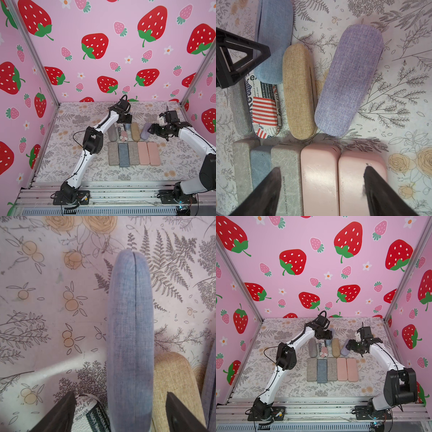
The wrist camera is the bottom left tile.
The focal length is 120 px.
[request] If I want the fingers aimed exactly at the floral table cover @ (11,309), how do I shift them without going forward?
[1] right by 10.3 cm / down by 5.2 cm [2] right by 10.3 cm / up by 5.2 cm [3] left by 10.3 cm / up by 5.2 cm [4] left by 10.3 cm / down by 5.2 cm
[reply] 3
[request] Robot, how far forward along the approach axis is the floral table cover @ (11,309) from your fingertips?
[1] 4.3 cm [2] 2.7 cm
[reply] 1
